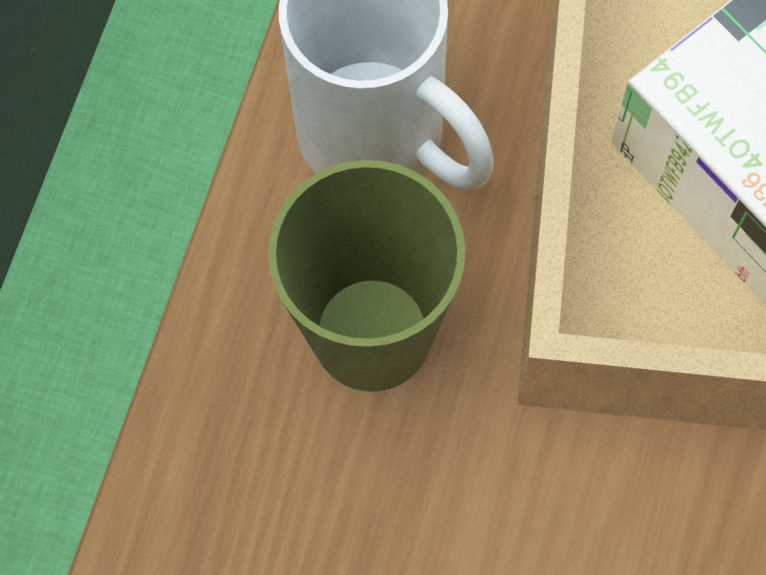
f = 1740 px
Comparing how far the cup near (367, 269) and point (233, 49) are from the camera, the farther is point (233, 49).
Comparing how far point (37, 288) and point (733, 418) are from the camera, the farther is point (37, 288).
From the lens, the mug near (381, 105) is about 686 millimetres away.
From the lens, point (701, 260) is about 762 millimetres away.
In this image, the depth of point (342, 224) is roughly 704 millimetres.
Relative to the camera, point (163, 529) sits at a depth of 731 millimetres.
A straight line from the mug near (381, 105) to the cup near (367, 269) would be 90 millimetres long.
